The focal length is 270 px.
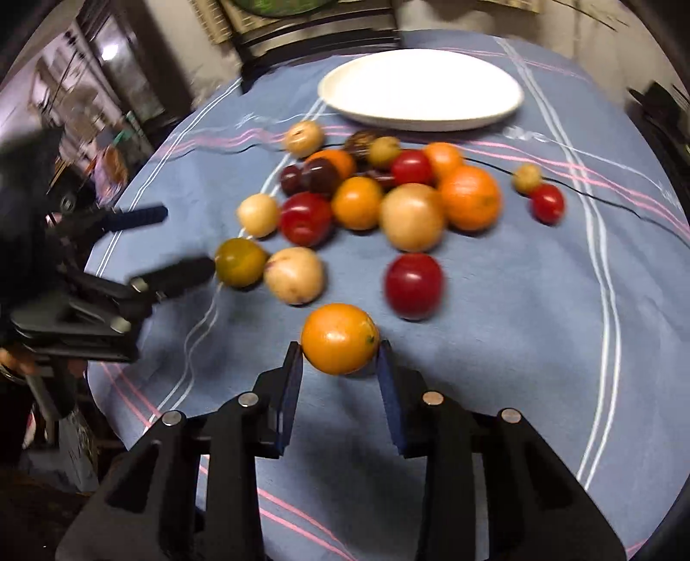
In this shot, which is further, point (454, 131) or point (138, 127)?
point (138, 127)

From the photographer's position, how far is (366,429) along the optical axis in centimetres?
13.7

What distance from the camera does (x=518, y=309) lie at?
0.145 meters

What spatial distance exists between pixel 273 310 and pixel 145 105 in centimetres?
187.9

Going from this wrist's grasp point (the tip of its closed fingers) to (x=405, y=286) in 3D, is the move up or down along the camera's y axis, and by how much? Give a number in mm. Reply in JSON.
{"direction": "up", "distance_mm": 34}

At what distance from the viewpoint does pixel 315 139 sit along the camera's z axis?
0.802 feet

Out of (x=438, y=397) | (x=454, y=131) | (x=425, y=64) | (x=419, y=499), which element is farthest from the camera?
(x=425, y=64)

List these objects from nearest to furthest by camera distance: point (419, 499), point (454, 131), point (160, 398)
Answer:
point (419, 499)
point (160, 398)
point (454, 131)

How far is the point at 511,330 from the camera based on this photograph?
14.0 cm

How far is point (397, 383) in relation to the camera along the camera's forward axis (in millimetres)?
84

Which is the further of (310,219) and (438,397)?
(310,219)

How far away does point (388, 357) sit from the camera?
101mm

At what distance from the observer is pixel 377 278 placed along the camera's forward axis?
18.1 centimetres

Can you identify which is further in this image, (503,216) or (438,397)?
(503,216)

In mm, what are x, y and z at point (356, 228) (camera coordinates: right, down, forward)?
(11, -39, 194)

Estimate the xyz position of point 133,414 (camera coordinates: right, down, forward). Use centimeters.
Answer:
(-19.7, 12.5, 16.9)

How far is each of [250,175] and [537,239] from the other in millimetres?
290

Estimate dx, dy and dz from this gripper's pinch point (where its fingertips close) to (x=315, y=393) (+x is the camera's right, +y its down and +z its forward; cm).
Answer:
(-1.8, 3.3, 2.5)

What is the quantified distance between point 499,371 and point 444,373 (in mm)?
35

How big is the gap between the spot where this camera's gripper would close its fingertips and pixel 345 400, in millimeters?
40

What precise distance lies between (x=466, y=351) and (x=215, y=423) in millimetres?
138

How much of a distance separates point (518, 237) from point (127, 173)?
85.33 inches

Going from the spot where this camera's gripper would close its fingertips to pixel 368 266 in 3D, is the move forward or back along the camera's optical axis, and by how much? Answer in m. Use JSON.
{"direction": "forward", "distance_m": 0.058}

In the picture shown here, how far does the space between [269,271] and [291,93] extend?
0.361 meters

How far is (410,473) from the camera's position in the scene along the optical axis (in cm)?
11.9

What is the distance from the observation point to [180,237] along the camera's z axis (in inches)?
10.23

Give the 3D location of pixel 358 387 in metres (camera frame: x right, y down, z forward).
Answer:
(0.010, 0.063, 0.150)
